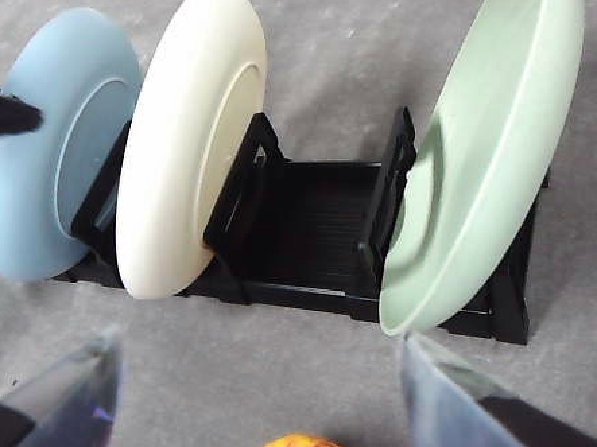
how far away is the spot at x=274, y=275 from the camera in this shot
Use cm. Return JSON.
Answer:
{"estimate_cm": 42.3}
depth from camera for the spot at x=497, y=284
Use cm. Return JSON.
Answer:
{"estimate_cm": 29.9}
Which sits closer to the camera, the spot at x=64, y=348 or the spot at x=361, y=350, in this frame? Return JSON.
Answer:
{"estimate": "spot at x=361, y=350"}
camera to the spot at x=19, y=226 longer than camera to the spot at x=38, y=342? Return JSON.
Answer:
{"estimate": false}
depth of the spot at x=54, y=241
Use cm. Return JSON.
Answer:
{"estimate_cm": 41.6}
